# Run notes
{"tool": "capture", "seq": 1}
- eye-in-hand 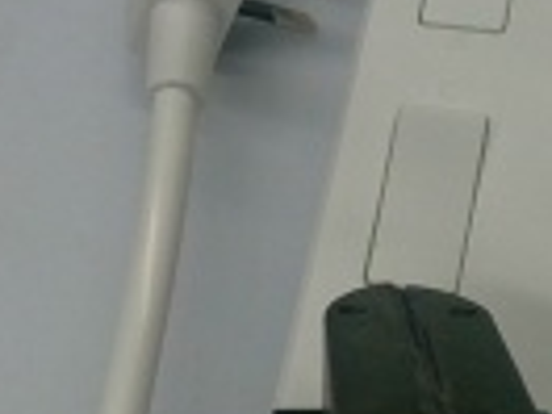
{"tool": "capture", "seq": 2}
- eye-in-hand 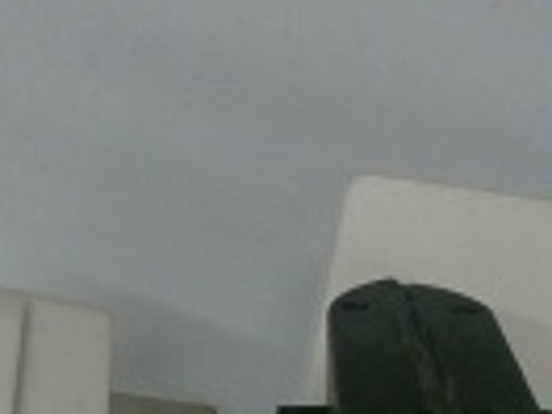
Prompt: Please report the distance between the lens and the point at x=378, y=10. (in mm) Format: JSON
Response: {"estimate_mm": 178}

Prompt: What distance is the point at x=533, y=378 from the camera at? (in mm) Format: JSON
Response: {"estimate_mm": 115}

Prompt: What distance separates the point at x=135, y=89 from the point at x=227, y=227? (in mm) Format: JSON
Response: {"estimate_mm": 34}

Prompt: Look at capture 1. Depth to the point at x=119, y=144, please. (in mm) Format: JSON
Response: {"estimate_mm": 180}

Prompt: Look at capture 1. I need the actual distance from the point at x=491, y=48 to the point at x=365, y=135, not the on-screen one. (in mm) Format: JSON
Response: {"estimate_mm": 25}

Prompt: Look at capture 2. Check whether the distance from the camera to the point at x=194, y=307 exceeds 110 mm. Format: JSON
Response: {"estimate": true}

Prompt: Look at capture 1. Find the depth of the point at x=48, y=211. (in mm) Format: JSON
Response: {"estimate_mm": 176}

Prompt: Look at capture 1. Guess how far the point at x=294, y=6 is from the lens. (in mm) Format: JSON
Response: {"estimate_mm": 185}

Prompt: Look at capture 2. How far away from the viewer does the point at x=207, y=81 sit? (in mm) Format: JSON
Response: {"estimate_mm": 172}

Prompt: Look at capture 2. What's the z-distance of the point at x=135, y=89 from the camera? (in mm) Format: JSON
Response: {"estimate_mm": 172}

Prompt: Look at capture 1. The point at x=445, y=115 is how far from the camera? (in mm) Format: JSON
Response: {"estimate_mm": 141}

